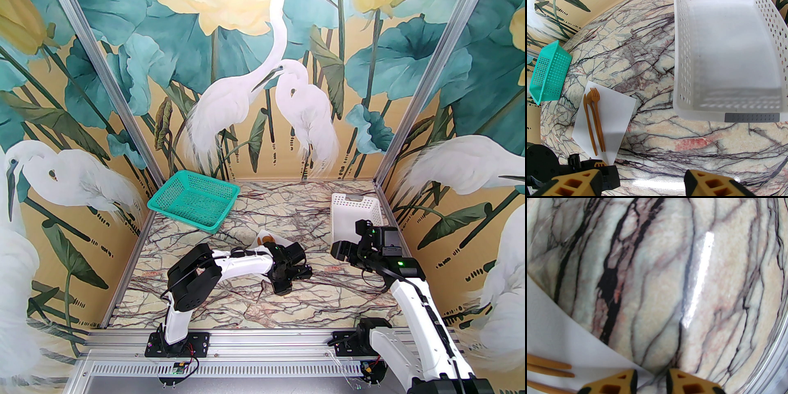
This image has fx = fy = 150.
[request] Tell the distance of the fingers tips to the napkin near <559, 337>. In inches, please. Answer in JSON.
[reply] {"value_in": 2.5}
